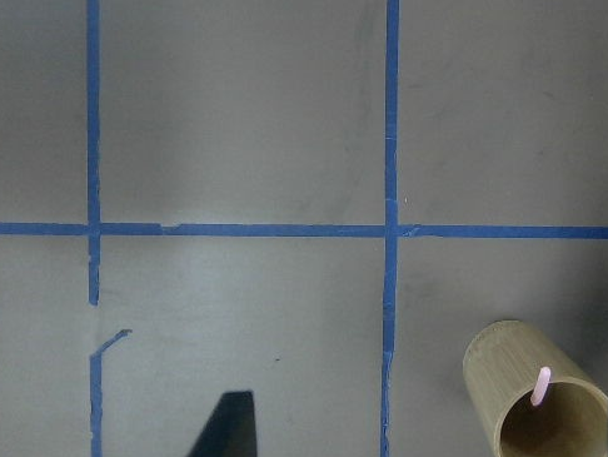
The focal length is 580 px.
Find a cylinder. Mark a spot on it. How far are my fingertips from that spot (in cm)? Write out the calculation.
Where the fingertips would meet: pixel (428, 400), depth: about 16.0 cm
Cylinder: pixel (551, 446), depth: about 43.0 cm
Forward = object depth - fingertip depth = 43.0 - 16.0 = 27.0 cm
Right of the fingertips: about 11.1 cm
Down from the fingertips: about 13.2 cm
Total distance = sqrt(forward^2 + right^2 + down^2) = sqrt(27.0^2 + 11.1^2 + 13.2^2) = 32.0 cm
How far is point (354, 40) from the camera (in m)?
0.477
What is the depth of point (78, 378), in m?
0.490
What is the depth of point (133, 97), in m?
0.477
